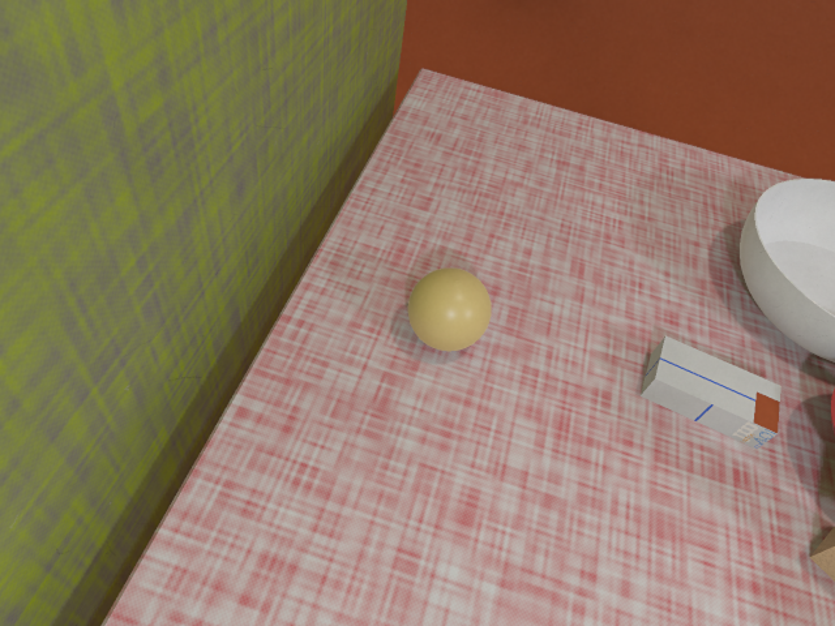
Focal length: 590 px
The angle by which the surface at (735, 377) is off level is 0 degrees.
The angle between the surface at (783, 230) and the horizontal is 48 degrees.
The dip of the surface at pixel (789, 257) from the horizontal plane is 0 degrees.
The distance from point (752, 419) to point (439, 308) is 16.5 cm.
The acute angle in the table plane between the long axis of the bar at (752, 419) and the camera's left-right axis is 25 degrees.
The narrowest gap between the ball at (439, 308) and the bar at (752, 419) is 8.9 cm.
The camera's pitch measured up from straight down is 39 degrees.
